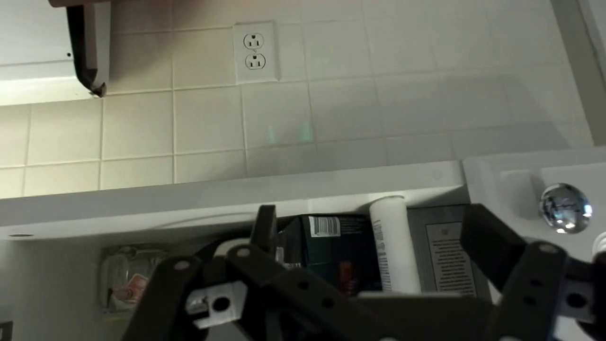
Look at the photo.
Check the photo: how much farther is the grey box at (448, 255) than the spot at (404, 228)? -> 2.3 inches
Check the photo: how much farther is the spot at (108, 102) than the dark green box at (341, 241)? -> 9.1 inches
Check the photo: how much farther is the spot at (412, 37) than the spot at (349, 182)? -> 14.5 inches
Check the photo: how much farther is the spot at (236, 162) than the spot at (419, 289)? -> 10.4 inches
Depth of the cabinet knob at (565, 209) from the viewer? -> 8.7 inches
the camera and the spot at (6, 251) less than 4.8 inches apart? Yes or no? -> no
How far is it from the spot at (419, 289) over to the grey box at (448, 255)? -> 3.1 inches
